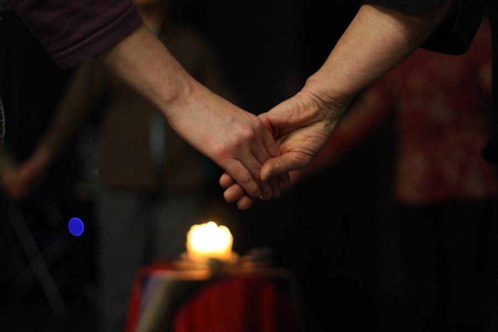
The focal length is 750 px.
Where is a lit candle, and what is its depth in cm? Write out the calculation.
Position in the image: (209, 242)
Endpoints: (187, 240), (231, 244)
Size in the image = √((231 - 187)² + (244 - 240)²) = 44 px
Real size ≈ 7.5 cm
Distance = focal length · real size / size in the image = 750 · 7.5 / 44 = 127.8 cm
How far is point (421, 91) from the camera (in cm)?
124.3
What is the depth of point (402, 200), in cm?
127.3
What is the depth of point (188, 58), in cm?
130.4
